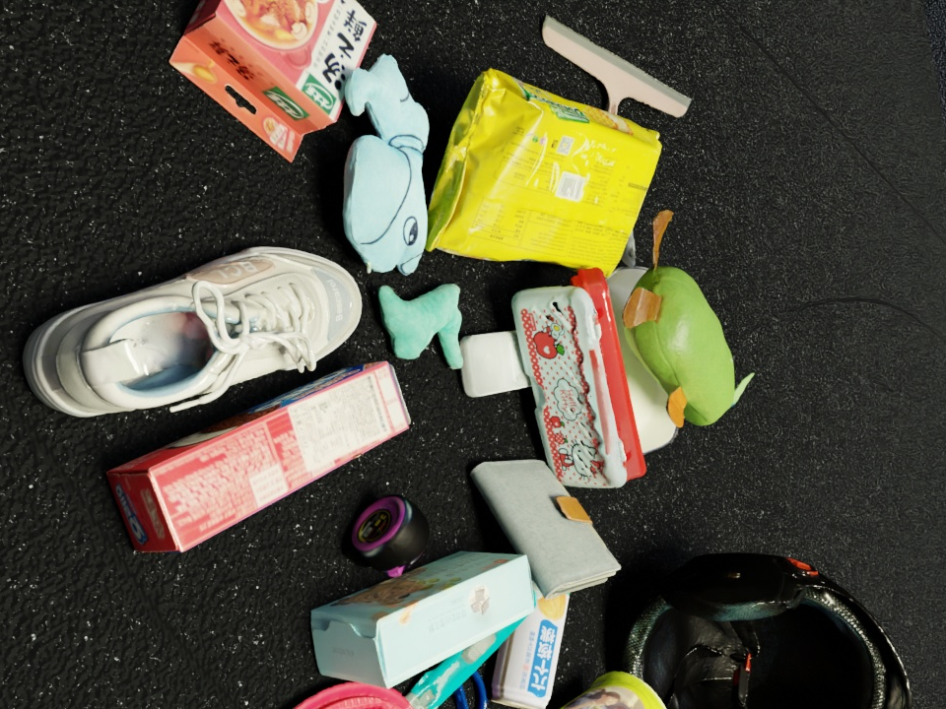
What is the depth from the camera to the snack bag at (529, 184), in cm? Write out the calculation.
Opposite edges: (445, 152), (635, 224)
Real size across the view ≈ 18.3 cm
Size in pixels = √((635 − 445)² + (224 − 152)²) = 203 px
Focal length ≈ 900 px
Distance = focal length × real size ÷ size in pixels = 900 × 18.3 ÷ 203 = 81.1 cm
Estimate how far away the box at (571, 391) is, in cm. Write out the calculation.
Opposite edges: (577, 272), (622, 487)
Real size across the view ≈ 20.4 cm
Size in pixels = √((622 − 577)² + (487 − 272)²) = 220 px
Distance = focal length × real size ÷ size in pixels = 900 × 20.4 ÷ 220 = 83.5 cm
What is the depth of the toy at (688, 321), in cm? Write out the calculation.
Opposite edges: (653, 224), (739, 398)
Real size across the view ≈ 20.2 cm
Size in pixels = √((739 − 653)² + (398 − 224)²) = 194 px
Distance = focal length × real size ÷ size in pixels = 900 × 20.2 ÷ 194 = 93.7 cm
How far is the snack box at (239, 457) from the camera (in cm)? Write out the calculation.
Opposite edges: (122, 519), (403, 396)
Real size across the view ≈ 20.8 cm
Size in pixels = √((403 − 122)² + (519 − 396)²) = 307 px
Distance = focal length × real size ÷ size in pixels = 900 × 20.8 ÷ 307 = 61.0 cm
